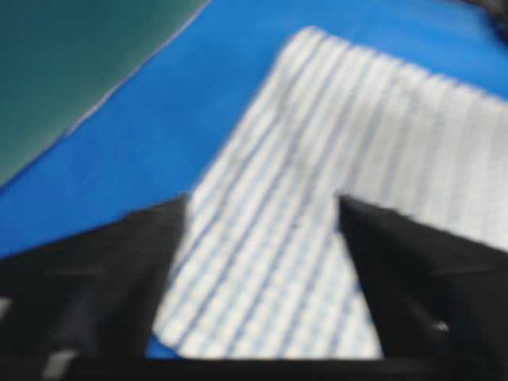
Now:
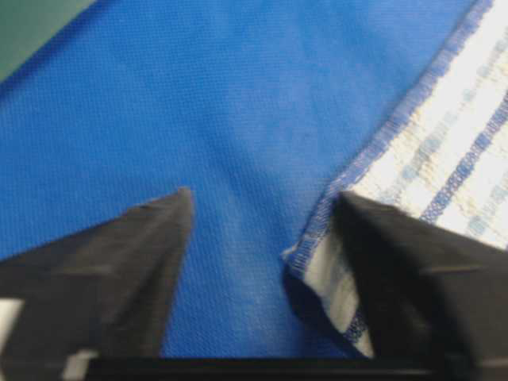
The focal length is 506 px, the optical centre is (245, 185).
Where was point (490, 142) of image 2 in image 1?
[210, 227]
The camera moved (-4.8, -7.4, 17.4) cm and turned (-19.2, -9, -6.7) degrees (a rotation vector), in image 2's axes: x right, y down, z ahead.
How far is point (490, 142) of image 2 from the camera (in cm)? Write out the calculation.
Match in image 1: (210, 227)
Lens distortion: small
With the camera's turn undone = (210, 227) rotated by (19.2, 9, 6.7) degrees = (296, 55)
Shift in x = 296 − 490 = -194 px
Pixels from centre = 296 − 245 = 51 px
Depth = (focal length × move right − pixels from centre × move ahead) / shift = (506 × (-4.8) − 51 × 17.4) / (-194) = (-2428.8 − 887.4) / (-194) = -3316.2 / (-194) = 17.1 cm
